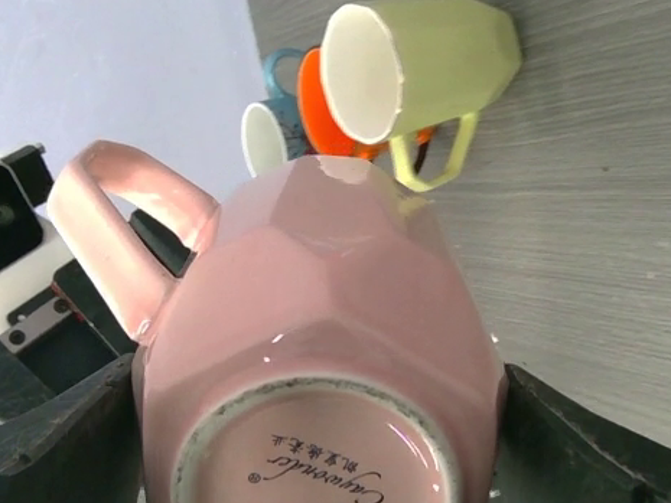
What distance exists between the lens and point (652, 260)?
0.375 meters

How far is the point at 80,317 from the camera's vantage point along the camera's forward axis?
247 mm

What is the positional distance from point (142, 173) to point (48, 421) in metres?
0.086

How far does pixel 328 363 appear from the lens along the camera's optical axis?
94 mm

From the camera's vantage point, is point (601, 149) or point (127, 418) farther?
point (601, 149)

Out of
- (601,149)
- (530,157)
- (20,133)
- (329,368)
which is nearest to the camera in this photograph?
(329,368)

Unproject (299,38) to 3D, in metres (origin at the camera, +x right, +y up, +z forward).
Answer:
(-0.037, 0.216, 0.650)

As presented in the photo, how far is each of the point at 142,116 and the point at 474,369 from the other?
719mm

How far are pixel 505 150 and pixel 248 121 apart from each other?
226 mm

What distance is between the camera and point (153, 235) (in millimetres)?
255

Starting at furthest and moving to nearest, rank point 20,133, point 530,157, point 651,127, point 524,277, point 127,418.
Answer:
point 20,133, point 524,277, point 530,157, point 651,127, point 127,418

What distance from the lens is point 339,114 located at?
414 mm

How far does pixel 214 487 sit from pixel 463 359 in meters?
0.047

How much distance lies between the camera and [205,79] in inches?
31.07

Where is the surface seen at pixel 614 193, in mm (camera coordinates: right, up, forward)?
(171, 35, 385)

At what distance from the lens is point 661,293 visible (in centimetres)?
37.5

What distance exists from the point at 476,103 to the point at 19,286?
0.289m

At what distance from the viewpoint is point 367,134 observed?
396mm

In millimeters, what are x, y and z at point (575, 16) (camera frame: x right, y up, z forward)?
(141, 138, 376)

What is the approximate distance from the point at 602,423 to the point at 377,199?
66mm

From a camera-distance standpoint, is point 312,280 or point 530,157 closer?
point 312,280

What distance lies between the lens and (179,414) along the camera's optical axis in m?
0.098

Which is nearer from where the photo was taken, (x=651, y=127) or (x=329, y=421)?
(x=329, y=421)
